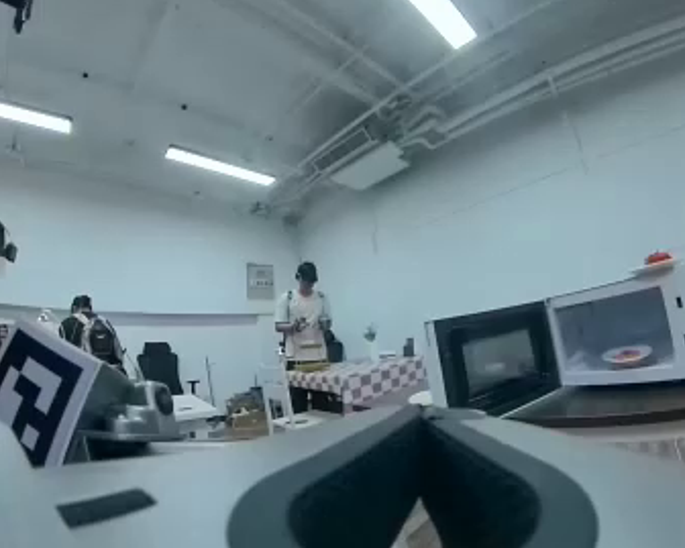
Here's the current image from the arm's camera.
white microwave in view ... yep
